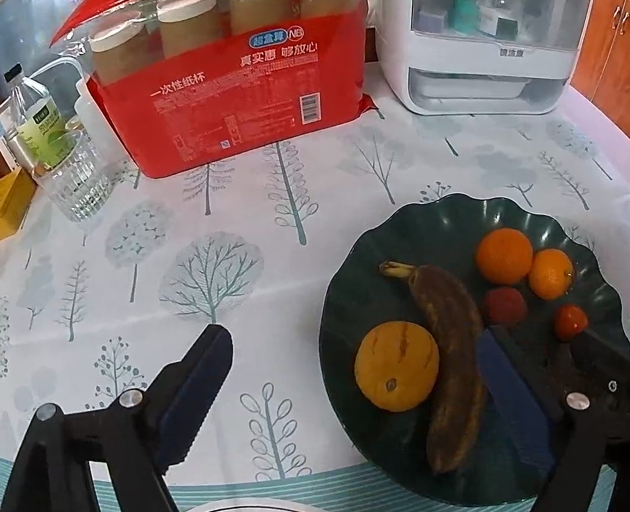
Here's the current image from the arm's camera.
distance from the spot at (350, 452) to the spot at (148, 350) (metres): 0.178
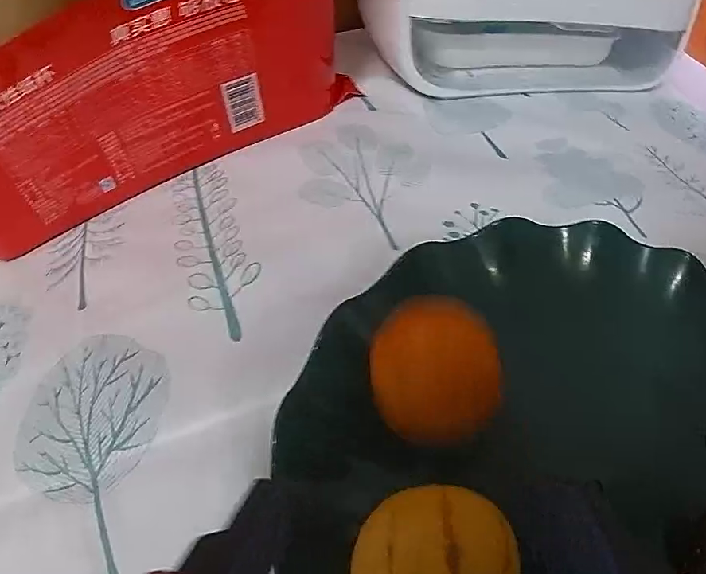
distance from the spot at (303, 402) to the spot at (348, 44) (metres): 0.363
